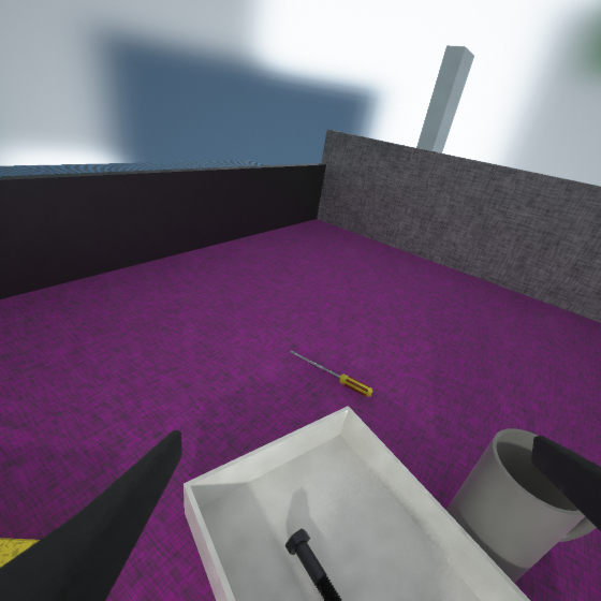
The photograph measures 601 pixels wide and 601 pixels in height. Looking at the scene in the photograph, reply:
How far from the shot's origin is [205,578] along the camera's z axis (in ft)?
0.852

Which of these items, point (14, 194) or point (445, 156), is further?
point (445, 156)

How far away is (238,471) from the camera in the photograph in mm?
307

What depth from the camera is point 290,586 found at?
261 millimetres

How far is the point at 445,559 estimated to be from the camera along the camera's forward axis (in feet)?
0.965

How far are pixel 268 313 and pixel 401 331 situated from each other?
0.242 metres

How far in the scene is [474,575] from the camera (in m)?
0.272

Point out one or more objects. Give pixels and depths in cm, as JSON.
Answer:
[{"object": "bolt", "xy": [311, 565], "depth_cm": 26.3}, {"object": "screwdriver", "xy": [342, 379], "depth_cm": 46.0}, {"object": "mug", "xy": [512, 510], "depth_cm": 25.1}, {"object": "tray", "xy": [342, 521], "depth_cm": 30.9}]

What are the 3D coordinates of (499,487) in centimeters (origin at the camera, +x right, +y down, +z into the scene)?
(15.2, 14.3, 25.8)

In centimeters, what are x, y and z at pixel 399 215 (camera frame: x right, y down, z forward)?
(28.5, -24.5, 96.7)

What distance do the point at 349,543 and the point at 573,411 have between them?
1.347ft

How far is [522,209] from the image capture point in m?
0.790

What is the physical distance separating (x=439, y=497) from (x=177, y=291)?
502 millimetres

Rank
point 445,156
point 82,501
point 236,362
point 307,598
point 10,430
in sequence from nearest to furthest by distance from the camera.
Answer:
point 307,598, point 82,501, point 10,430, point 236,362, point 445,156

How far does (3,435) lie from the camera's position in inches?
13.12

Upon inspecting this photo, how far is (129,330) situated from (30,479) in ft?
0.751

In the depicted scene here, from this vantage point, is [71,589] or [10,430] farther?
[10,430]

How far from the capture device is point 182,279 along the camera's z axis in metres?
0.651
